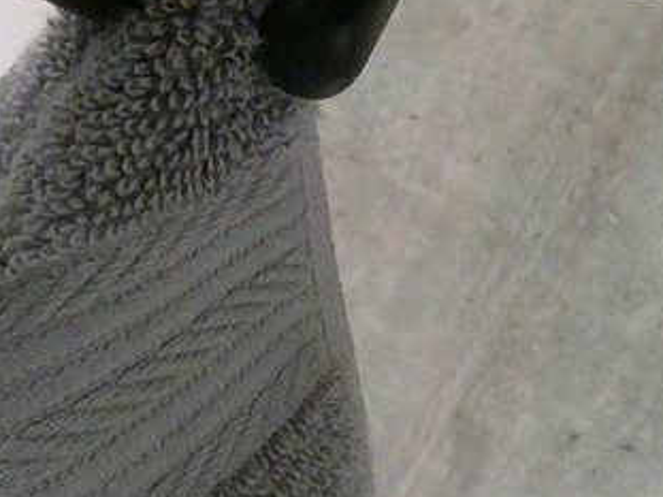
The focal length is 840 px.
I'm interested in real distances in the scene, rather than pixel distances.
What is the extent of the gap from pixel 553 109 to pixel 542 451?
26.6 cm

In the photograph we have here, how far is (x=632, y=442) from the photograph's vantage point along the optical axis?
24.90 inches

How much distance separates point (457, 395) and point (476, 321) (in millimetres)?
63

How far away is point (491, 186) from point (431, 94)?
0.096 m

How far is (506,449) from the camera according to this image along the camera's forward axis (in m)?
0.678

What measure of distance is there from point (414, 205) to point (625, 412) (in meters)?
0.231

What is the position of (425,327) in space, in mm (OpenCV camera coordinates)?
(78, 65, 713)

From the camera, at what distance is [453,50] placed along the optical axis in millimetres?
708

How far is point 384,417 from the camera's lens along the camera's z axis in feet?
2.390

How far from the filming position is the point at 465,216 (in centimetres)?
69.9

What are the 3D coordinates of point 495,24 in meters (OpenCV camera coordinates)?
(0.137, -0.187, 0.690)

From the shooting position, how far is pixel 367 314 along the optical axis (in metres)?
0.740

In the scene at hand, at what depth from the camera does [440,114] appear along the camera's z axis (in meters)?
0.712

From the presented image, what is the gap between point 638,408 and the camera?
2.071 ft

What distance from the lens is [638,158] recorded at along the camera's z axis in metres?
0.634

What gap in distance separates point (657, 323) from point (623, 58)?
0.201m

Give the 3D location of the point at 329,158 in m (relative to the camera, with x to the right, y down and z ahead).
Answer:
(-0.002, -0.083, 0.765)

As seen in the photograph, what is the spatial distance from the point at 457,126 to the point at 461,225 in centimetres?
8.2
